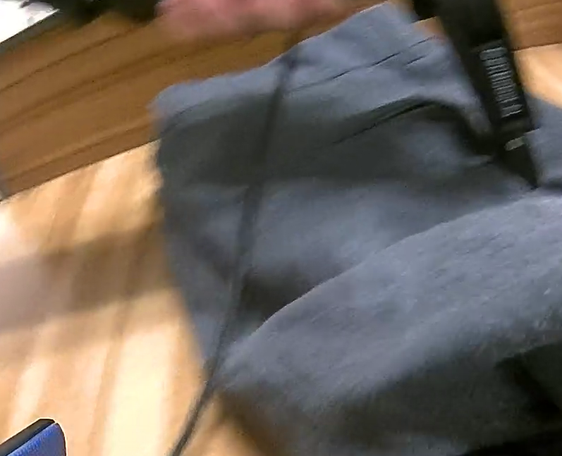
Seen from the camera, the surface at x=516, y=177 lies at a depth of 0.204 m.
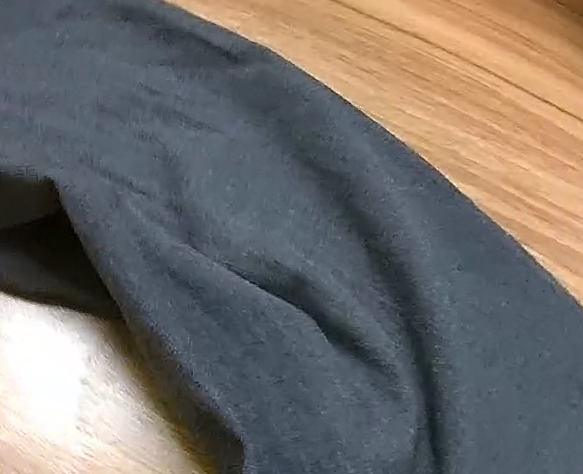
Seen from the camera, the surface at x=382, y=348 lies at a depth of 0.169 m.
